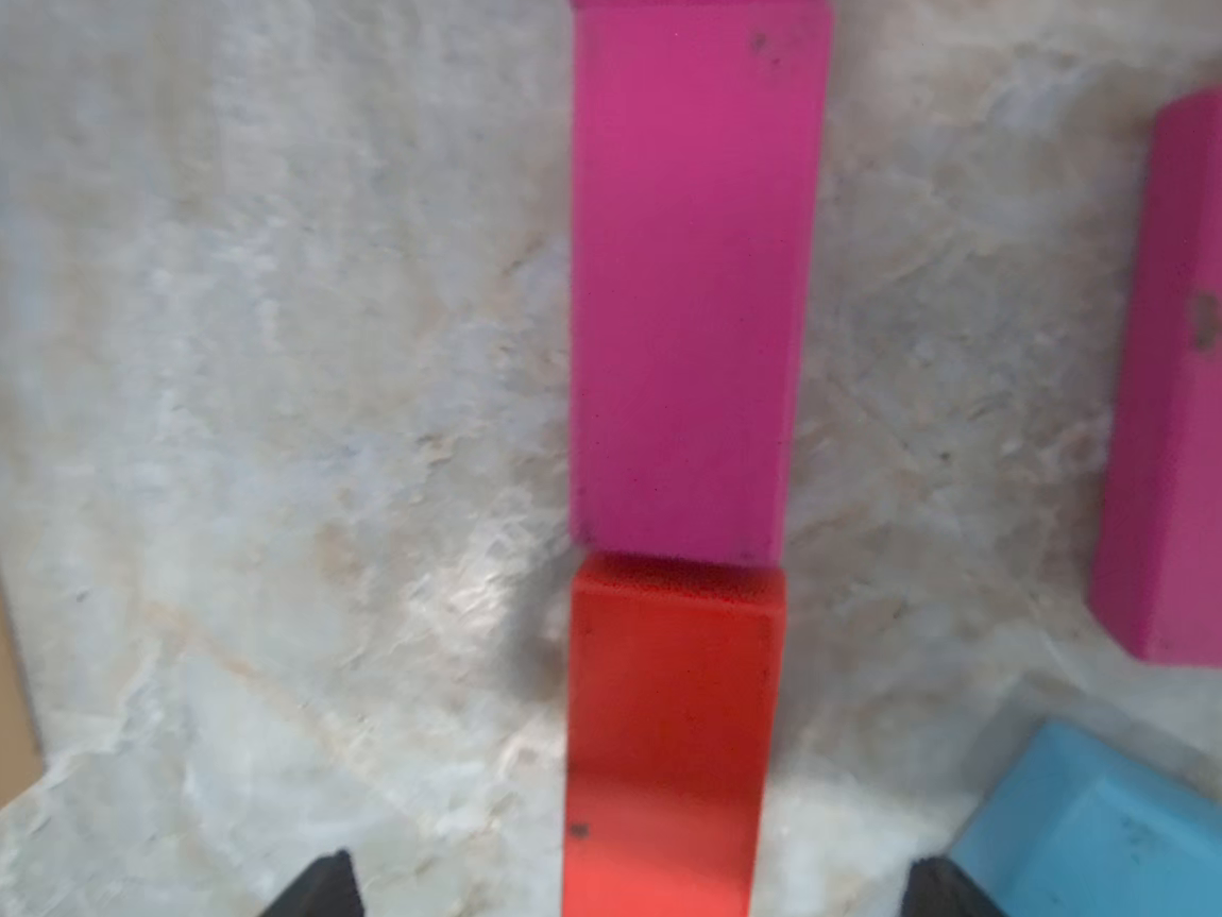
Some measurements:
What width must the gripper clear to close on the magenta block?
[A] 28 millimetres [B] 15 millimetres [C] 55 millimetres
A
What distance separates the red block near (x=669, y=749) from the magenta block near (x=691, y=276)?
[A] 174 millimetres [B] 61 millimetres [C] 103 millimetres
B
